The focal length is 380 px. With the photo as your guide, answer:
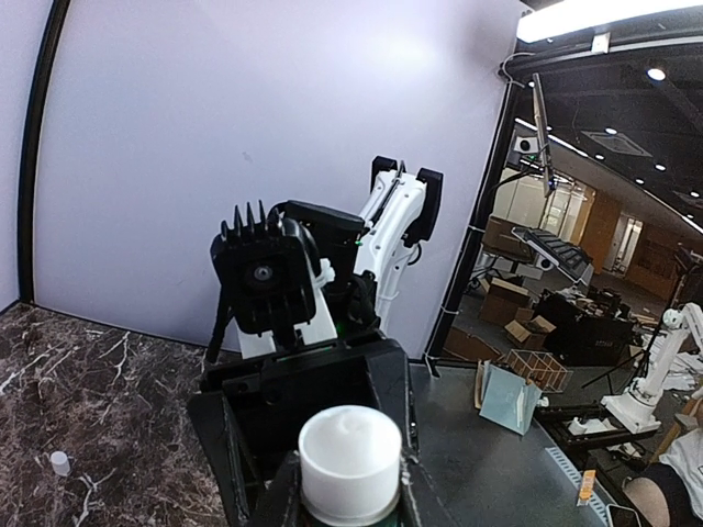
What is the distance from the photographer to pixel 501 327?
353.8 centimetres

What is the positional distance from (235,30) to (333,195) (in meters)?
0.393

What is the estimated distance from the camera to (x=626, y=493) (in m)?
0.544

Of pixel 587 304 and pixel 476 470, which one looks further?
pixel 587 304

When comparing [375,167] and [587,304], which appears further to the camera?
[587,304]

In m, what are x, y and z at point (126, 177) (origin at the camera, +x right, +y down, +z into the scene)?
(-0.442, -0.180, 0.673)

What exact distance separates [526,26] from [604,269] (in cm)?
500.1

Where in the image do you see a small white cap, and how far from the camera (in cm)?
(60, 464), 33.6 cm

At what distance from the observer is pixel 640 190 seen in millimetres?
4034

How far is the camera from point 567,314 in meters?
3.110

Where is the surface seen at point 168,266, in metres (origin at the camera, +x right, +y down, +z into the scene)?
(-0.368, 0.002, 0.743)

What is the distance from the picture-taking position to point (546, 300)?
3404 millimetres

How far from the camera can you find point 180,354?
68.6 centimetres

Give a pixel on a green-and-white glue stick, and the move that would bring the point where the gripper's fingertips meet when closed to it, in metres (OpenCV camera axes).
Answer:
(349, 459), offset (-0.001, -0.017, -0.027)

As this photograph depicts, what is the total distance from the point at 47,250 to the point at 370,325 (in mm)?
801

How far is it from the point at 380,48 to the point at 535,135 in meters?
0.390

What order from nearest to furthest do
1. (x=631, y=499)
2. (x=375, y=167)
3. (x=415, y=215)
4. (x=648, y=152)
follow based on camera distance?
(x=415, y=215) < (x=375, y=167) < (x=631, y=499) < (x=648, y=152)

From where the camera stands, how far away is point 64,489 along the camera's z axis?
320 millimetres

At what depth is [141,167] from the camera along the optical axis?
672mm
